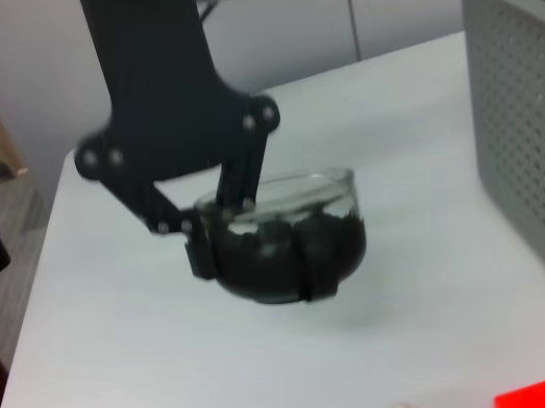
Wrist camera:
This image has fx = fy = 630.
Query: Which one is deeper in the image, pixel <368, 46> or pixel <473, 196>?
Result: Pixel <368, 46>
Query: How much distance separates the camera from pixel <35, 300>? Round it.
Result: Approx. 46 cm
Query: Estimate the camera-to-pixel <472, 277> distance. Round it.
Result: Approx. 38 cm
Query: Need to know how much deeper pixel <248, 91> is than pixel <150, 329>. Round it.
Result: Approx. 30 cm
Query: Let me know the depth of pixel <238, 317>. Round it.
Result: Approx. 40 cm
